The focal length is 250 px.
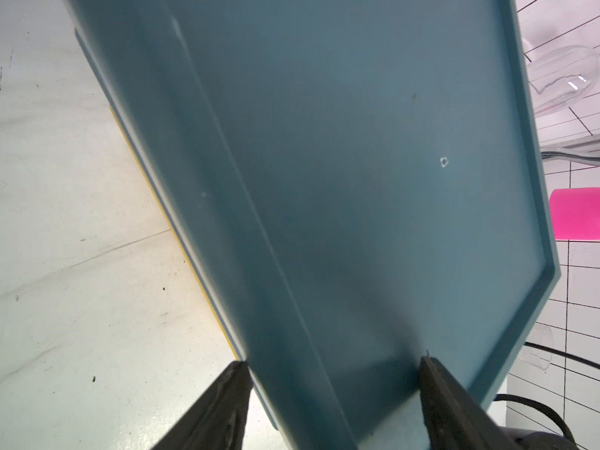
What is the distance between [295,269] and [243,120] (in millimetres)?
40

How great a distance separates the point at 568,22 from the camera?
0.281 meters

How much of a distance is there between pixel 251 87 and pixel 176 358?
262 millimetres

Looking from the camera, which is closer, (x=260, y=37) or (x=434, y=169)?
(x=260, y=37)

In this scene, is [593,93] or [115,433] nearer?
[115,433]

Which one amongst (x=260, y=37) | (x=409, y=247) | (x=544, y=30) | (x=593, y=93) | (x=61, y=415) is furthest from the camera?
(x=593, y=93)

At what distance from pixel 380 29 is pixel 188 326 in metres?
0.268

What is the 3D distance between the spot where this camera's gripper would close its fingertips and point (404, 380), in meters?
0.032

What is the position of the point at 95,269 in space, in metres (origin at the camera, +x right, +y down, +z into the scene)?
(-0.167, 0.035, 0.225)

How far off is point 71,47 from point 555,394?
3.189ft

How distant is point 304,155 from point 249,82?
0.021 m

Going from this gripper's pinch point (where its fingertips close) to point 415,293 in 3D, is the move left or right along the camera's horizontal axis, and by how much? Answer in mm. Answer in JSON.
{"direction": "right", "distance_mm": 36}

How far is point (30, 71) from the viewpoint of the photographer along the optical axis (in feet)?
0.687

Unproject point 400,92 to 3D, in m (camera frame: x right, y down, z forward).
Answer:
(0.037, -0.045, 0.089)

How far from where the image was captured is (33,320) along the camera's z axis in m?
0.209

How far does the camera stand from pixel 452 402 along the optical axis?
0.065m

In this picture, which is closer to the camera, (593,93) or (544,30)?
(544,30)

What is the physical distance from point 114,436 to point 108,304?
0.105 m

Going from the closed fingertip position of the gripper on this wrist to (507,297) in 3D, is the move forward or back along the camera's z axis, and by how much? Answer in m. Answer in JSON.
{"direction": "forward", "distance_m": 0.029}

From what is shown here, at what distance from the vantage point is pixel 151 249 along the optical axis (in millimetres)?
243

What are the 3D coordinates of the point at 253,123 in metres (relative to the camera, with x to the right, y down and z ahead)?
(-0.011, -0.024, 0.065)

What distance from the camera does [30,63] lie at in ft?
0.688

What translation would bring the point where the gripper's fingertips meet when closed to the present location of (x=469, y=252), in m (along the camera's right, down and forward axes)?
(0.069, -0.039, 0.015)

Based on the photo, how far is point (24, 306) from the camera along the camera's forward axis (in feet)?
0.679

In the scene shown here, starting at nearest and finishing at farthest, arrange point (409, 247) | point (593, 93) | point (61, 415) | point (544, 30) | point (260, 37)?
point (260, 37), point (409, 247), point (61, 415), point (544, 30), point (593, 93)

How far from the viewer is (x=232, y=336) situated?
0.073m

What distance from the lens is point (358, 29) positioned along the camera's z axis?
7.9cm
